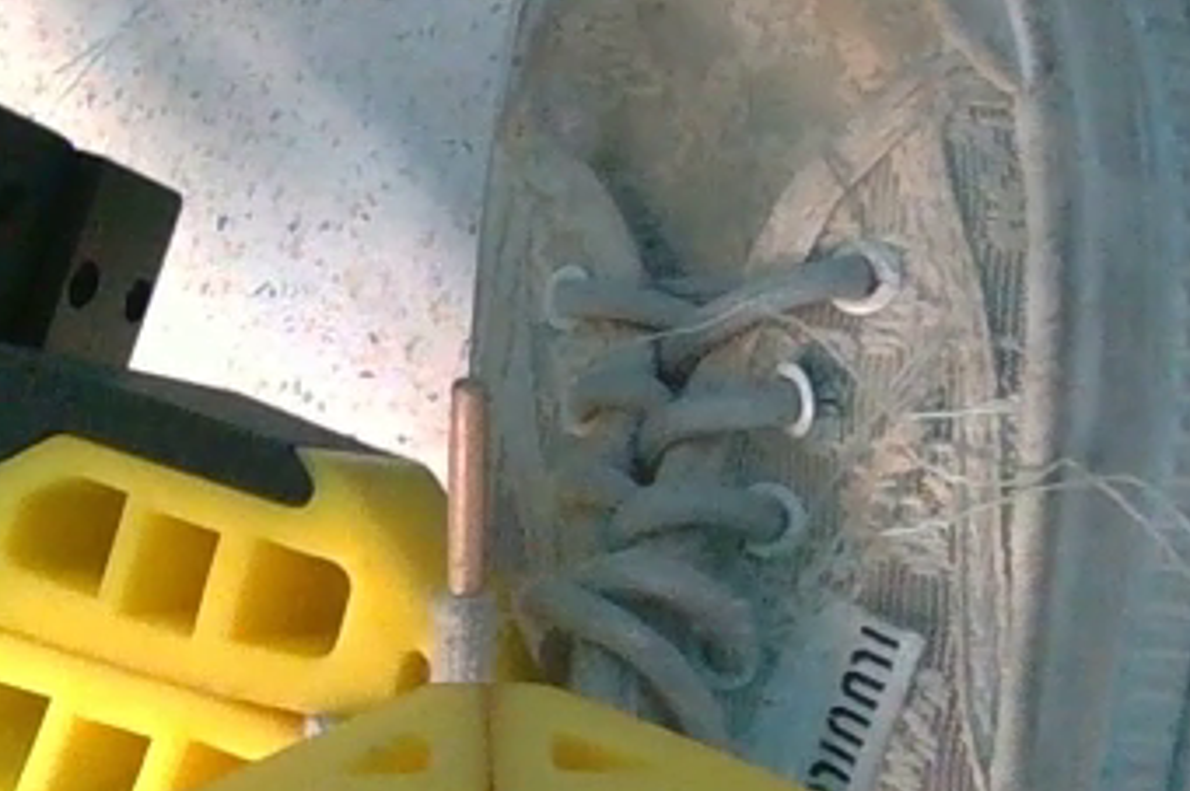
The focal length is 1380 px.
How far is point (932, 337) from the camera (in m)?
0.156
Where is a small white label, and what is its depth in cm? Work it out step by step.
Location: (838, 687)
Endpoints: (775, 674), (893, 720)
Size in the image = sqrt((893 - 775)^2 + (720 - 674)^2) = 127 px
Physical size: about 1.4 cm
Depth = focal length * physical size / size in the image = 1380 * 1.4 / 127 = 15.2 cm
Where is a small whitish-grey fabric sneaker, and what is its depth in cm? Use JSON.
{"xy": [862, 295], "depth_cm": 16.1}
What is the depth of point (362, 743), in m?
0.081
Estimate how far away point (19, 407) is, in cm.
13.1
